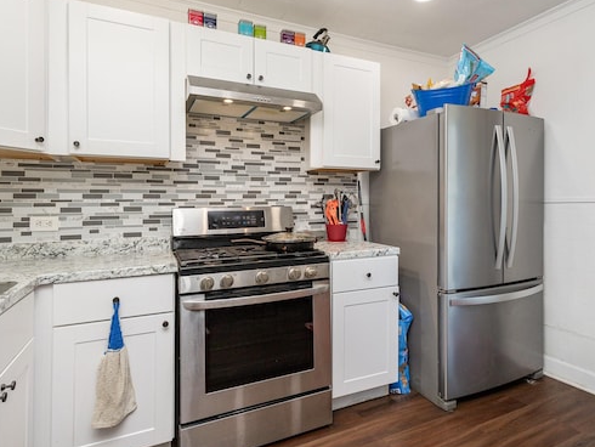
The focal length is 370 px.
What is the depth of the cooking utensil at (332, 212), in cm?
263.5
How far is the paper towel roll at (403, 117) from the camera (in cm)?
256.1
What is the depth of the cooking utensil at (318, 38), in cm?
240.6
